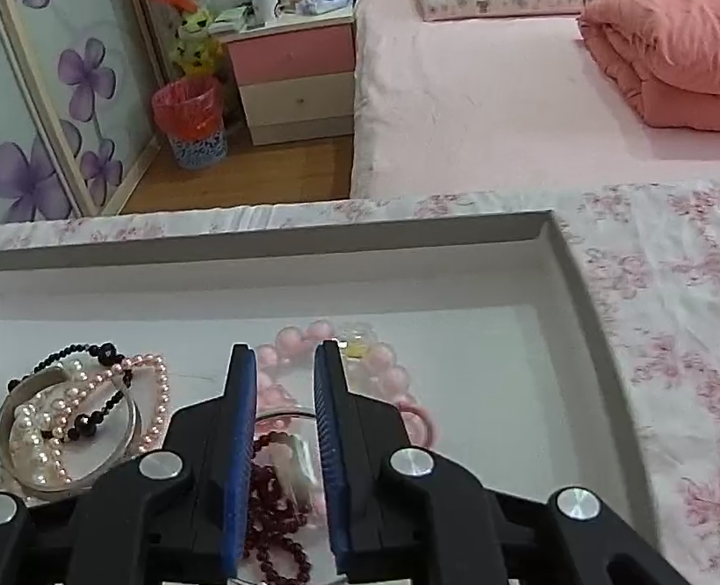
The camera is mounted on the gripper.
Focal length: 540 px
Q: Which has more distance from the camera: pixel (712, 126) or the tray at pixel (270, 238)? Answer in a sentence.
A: Measured from the camera, the farther of the tray at pixel (270, 238) and pixel (712, 126) is pixel (712, 126).
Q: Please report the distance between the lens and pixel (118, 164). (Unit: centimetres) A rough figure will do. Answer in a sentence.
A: In this image, the depth of pixel (118, 164) is roughly 171 cm.
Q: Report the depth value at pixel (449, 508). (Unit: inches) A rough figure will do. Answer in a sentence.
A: Pixel (449, 508) appears at a camera distance of 3 in.
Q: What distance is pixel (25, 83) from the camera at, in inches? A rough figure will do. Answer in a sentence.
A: The depth of pixel (25, 83) is 48 in.
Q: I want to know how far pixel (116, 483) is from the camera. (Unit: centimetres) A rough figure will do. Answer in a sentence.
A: The camera sees pixel (116, 483) at a depth of 7 cm.
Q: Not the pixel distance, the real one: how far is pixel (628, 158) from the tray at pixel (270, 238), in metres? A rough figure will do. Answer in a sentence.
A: The vector from pixel (628, 158) to the tray at pixel (270, 238) has a length of 0.82 m.
